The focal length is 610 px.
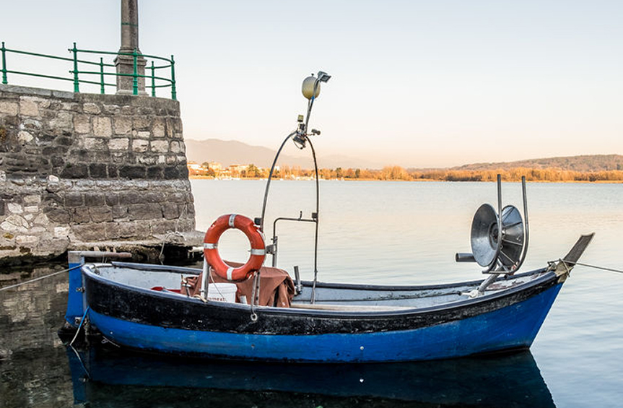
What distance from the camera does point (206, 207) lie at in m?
40.7

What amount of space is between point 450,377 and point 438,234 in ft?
57.2

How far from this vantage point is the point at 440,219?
31.5 m

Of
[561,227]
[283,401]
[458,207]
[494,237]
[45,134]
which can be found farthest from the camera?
[458,207]

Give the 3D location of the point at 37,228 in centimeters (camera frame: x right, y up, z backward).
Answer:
(-544, -49, -1205)

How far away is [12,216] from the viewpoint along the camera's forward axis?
11766 millimetres

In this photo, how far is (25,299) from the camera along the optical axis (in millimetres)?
9531

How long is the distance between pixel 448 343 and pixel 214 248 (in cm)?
281

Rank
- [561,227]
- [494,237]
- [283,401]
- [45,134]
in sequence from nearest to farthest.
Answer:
[283,401], [494,237], [45,134], [561,227]

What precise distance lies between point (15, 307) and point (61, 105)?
4832 millimetres

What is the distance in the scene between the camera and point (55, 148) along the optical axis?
1230 cm

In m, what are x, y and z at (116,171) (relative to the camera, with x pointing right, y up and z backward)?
(-4.15, 0.69, -12.95)

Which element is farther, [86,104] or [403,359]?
[86,104]

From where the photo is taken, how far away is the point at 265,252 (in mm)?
6734

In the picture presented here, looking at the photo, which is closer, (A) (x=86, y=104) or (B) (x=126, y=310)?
(B) (x=126, y=310)

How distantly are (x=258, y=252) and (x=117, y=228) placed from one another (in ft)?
23.4

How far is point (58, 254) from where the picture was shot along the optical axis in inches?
477

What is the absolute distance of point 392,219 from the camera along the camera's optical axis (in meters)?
31.3

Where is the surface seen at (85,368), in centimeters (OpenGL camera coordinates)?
(-250, -182, -671)

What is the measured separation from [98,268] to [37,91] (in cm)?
585

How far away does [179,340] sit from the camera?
22.5 ft

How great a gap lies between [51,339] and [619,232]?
22030mm

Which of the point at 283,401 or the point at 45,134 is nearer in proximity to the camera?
the point at 283,401
